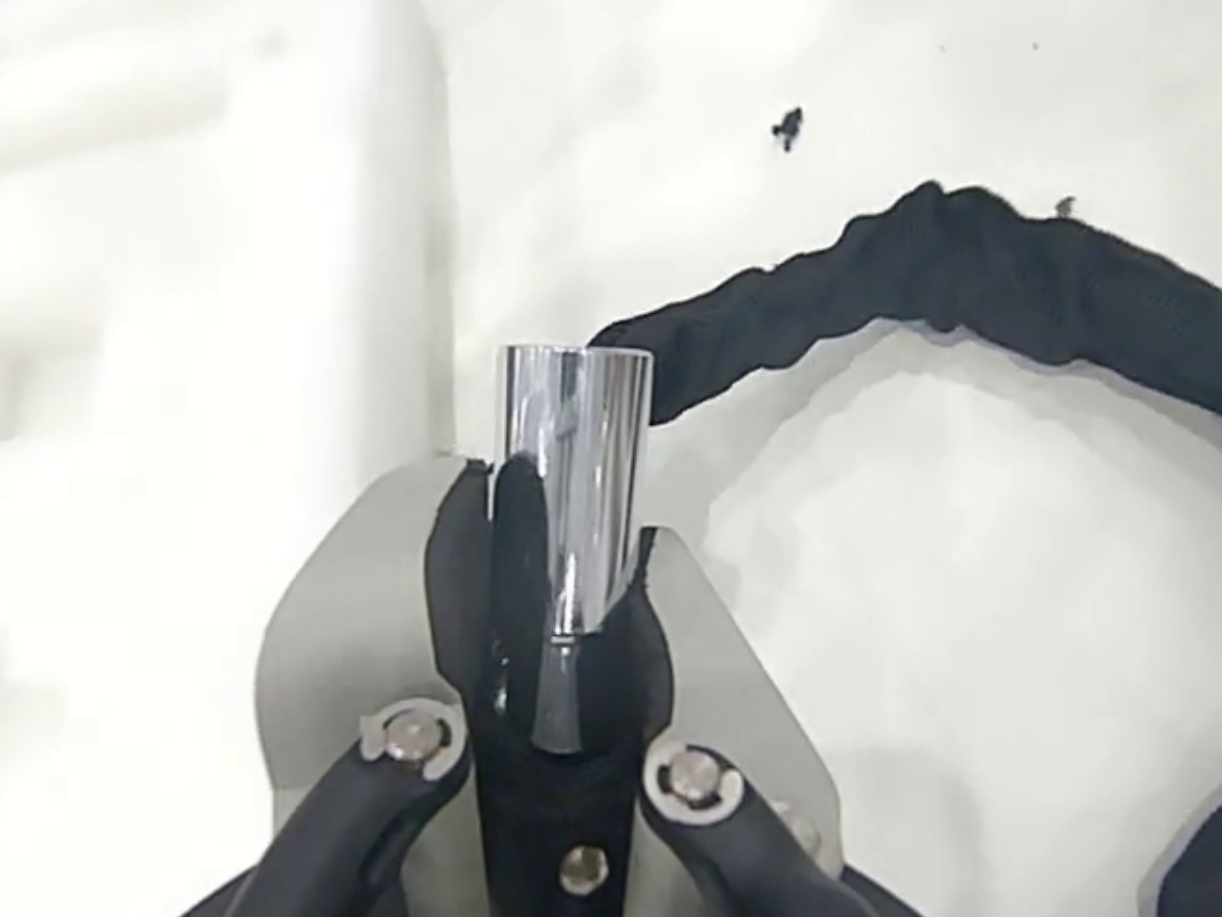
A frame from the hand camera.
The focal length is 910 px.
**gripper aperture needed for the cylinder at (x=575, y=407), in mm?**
It's about 17 mm across.

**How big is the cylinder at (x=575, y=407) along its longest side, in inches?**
close to 1.9 in

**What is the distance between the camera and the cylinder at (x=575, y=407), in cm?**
Estimated at 10.7 cm.

